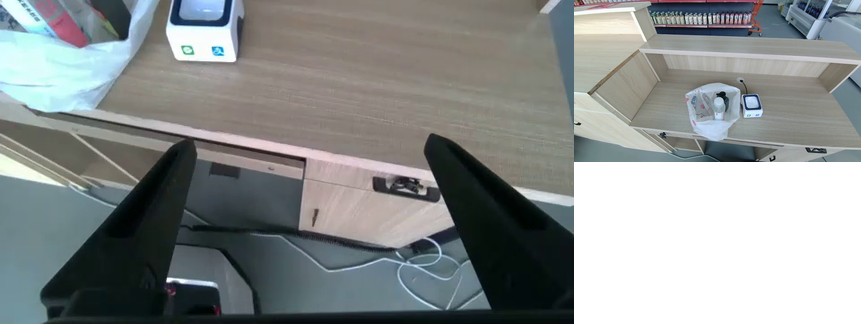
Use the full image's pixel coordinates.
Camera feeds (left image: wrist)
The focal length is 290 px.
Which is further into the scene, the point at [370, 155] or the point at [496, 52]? the point at [496, 52]
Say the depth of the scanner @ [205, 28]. 41.6 centimeters
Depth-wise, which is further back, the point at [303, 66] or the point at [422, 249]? the point at [422, 249]
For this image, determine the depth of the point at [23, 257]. 106.1 centimeters
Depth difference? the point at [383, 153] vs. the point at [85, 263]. 33.7 centimeters
